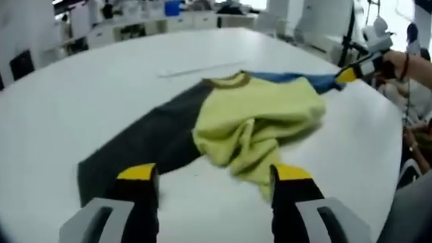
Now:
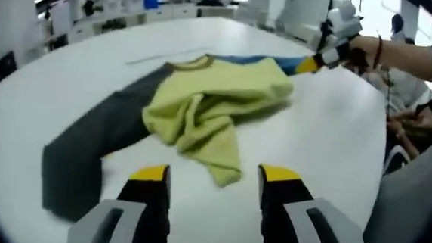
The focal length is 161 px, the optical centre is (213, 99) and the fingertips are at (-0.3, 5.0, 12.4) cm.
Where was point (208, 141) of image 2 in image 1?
[259, 164]
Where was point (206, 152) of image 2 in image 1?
[258, 174]
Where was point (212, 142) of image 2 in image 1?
[262, 164]
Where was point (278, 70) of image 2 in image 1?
[312, 90]
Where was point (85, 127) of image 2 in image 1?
[128, 145]
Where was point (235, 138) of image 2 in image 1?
[280, 159]
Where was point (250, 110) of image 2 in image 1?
[293, 132]
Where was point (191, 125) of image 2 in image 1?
[246, 149]
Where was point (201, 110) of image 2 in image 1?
[251, 133]
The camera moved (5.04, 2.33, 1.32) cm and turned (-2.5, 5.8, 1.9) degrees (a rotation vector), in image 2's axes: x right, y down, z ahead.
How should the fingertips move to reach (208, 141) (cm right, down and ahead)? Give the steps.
In image 1: (259, 164)
Lens distortion: too large to triangulate
Estimated depth ≈ 19.2 cm
Right of the camera ≈ -0.5 cm
Down from the camera ≈ 5.2 cm
Offset = (right, down, depth) - fingertips = (-0.5, 5.2, 19.2) - (-0.3, 5.0, 12.4) = (-0.2, 0.2, 6.8) cm
Between the fingers? no
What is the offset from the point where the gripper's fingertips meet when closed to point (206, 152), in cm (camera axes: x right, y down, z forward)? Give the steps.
In image 1: (258, 174)
Lens distortion: too large to triangulate
Estimated depth ≈ 18.3 cm
Right of the camera ≈ -0.8 cm
Down from the camera ≈ 6.3 cm
Offset = (right, down, depth) - fingertips = (-0.8, 6.3, 18.3) - (-0.3, 5.0, 12.4) = (-0.5, 1.3, 5.9) cm
Between the fingers? no
